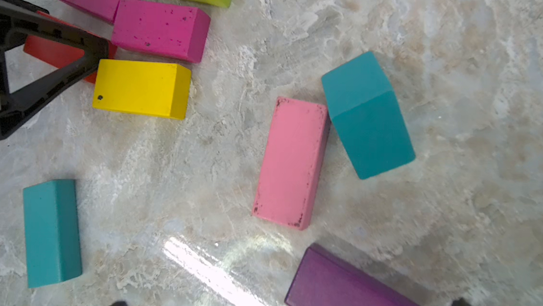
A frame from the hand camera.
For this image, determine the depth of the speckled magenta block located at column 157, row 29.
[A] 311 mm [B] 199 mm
[B]
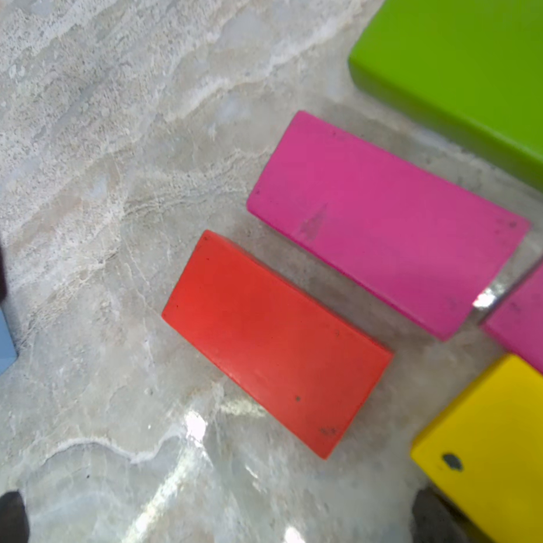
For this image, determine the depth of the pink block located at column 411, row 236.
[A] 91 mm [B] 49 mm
[A]
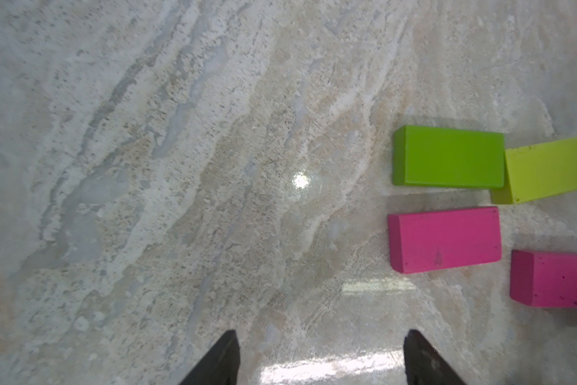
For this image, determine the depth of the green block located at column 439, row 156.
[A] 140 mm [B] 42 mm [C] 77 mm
[A]
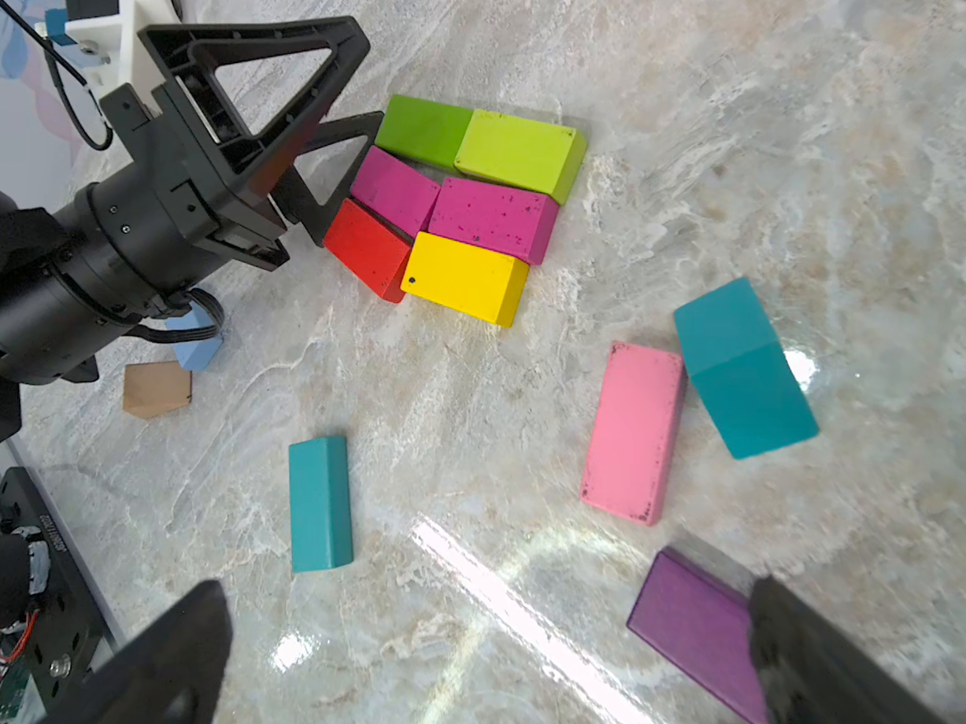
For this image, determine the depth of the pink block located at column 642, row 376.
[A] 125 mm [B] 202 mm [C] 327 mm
[B]
